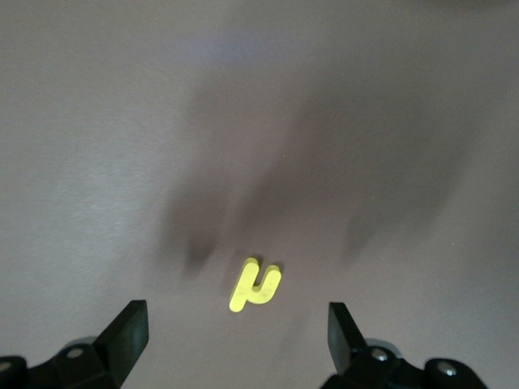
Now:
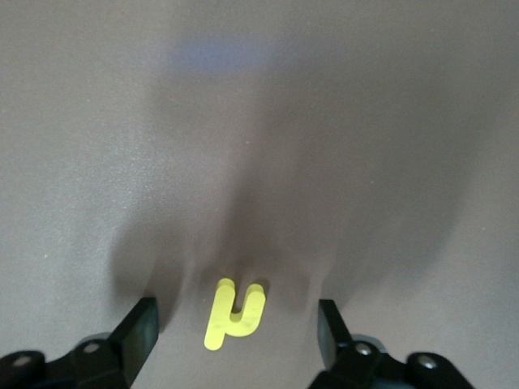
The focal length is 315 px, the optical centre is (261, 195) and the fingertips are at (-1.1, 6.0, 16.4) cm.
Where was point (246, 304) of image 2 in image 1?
[266, 279]
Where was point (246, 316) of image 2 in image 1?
[264, 288]
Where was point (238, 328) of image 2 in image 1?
[257, 297]
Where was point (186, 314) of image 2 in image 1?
[216, 283]
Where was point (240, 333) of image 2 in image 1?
[258, 301]
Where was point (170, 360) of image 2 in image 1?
[199, 316]
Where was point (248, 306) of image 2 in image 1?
[267, 281]
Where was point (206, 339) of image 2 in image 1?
[231, 302]
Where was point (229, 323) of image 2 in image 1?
[250, 292]
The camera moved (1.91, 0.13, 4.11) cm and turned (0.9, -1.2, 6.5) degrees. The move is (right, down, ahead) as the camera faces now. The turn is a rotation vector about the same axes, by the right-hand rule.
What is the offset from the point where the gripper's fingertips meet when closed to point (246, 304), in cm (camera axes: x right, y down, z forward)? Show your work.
In image 1: (266, 279)
Lens distortion: small
With the camera's turn undone = (266, 279) rotated by (-0.9, 1.2, -6.5) degrees = (282, 283)
Disparity in x = 282 - 246 = 36 px
Pixels from centre = 282 - 261 = 21 px
Depth = (focal length × move right - pixels from centre × move ahead) / disparity = (315 × 1.91 - 21 × 4.11) / 36 = (601.65 - 86.31) / 36 = 515.34 / 36 = 14.3 cm
Right of the camera = (x - centre x) × depth / focal length = (246 - 261) × 14.3 / 315 = -0.7 cm
Down from the camera = (y - centre y) × depth / focal length = (304 - 195) × 14.3 / 315 = 4.9 cm
From the fingertips = (right, down, depth) - fingertips = (-0.7, 4.9, 14.3) - (-1.1, 6.0, 16.4) = (0.4, -1.1, -2.1) cm
Is that point where the fingertips would close? maybe
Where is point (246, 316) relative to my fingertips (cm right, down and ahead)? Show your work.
In image 1: (264, 288)
Lens distortion: small
With the camera's turn undone = (264, 288) rotated by (-0.9, 1.2, -6.5) degrees = (281, 292)
Disparity in x = 281 - 246 = 35 px
Pixels from centre = 281 - 261 = 20 px
Depth = (focal length × move right - pixels from centre × move ahead) / disparity = (315 × 1.91 - 20 × 4.11) / 35 = (601.65 - 82.2) / 35 = 519.45 / 35 = 14.8 cm
Right of the camera = (x - centre x) × depth / focal length = (246 - 261) × 14.8 / 315 = -0.7 cm
Down from the camera = (y - centre y) × depth / focal length = (316 - 195) × 14.8 / 315 = 5.7 cm
From the fingertips = (right, down, depth) - fingertips = (-0.7, 5.7, 14.8) - (-1.1, 6.0, 16.4) = (0.4, -0.3, -1.6) cm
Is that point where the fingertips would close? yes
